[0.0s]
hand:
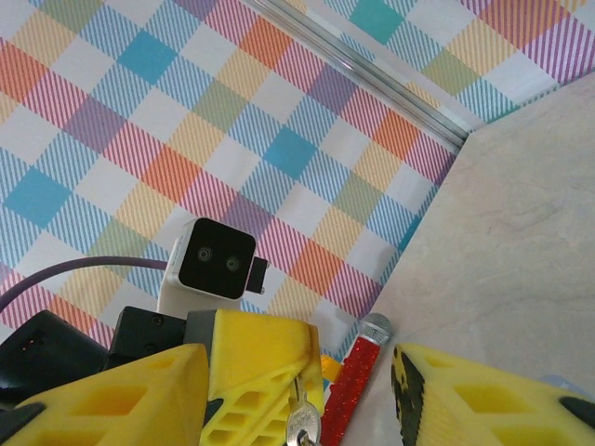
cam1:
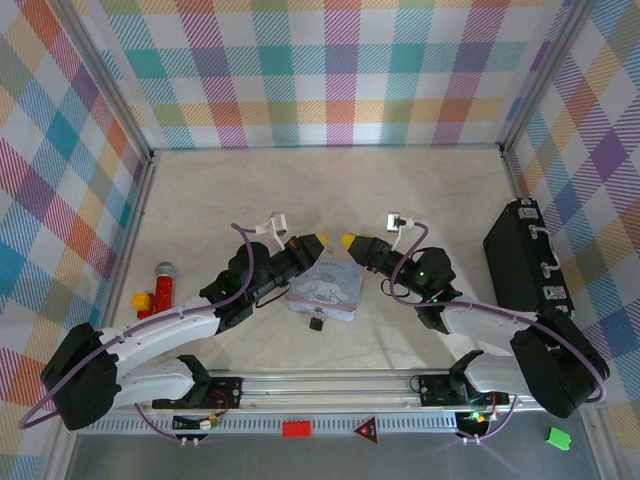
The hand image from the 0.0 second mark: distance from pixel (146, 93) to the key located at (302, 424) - 75 centimeters
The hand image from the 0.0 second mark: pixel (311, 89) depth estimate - 78 centimeters
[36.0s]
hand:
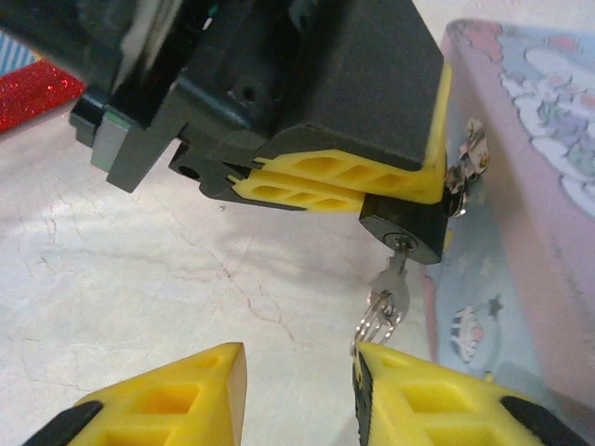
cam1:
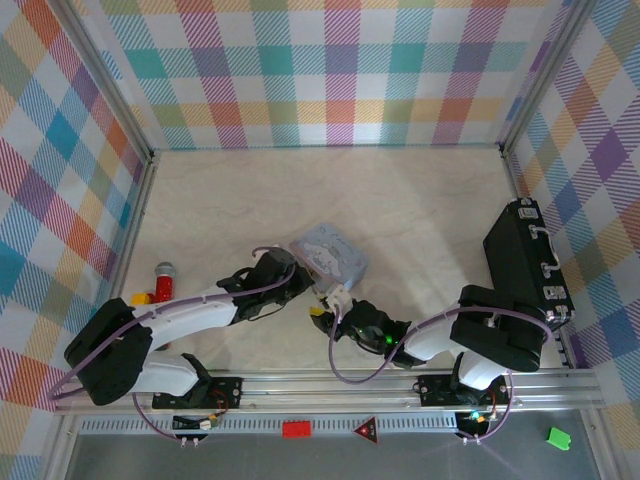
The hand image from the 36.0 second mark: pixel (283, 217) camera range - 22 centimeters
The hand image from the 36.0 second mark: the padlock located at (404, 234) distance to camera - 11 centimeters
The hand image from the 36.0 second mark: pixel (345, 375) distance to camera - 15 centimeters
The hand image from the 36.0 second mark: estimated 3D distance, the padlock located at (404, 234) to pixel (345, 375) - 8 centimeters
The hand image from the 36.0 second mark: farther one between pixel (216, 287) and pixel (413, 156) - pixel (216, 287)
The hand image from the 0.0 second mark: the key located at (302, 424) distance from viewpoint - 12 centimeters
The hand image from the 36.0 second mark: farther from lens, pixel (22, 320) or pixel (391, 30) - pixel (22, 320)
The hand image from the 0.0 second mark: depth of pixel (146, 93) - 72 centimeters
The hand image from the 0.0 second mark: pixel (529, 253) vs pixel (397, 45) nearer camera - pixel (529, 253)
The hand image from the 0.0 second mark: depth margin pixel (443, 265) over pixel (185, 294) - 36 centimeters
